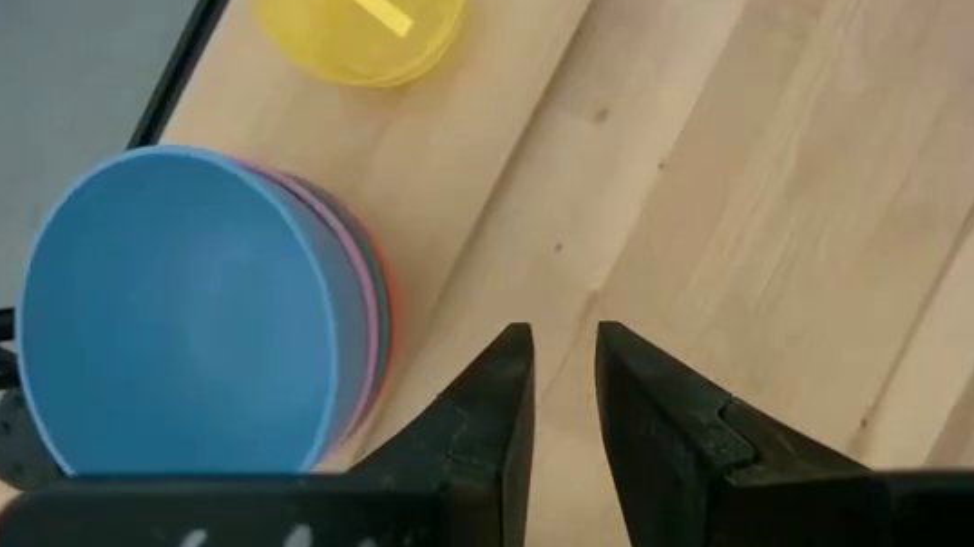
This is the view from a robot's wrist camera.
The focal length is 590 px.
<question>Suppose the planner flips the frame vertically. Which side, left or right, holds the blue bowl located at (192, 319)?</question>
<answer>left</answer>
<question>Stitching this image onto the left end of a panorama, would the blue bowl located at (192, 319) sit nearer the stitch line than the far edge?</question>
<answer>no</answer>
